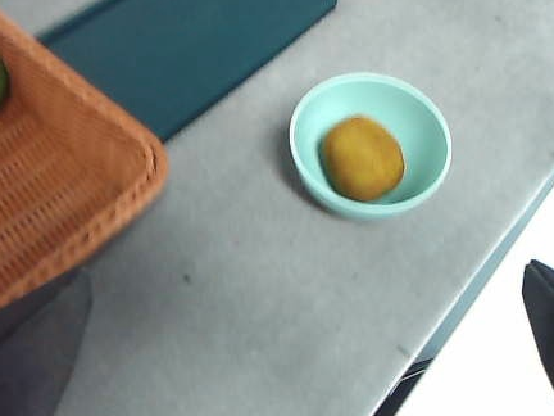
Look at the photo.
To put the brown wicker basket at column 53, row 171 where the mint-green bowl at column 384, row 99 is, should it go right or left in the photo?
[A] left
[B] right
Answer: [B]
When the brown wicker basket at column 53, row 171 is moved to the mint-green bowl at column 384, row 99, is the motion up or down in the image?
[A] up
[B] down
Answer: [A]
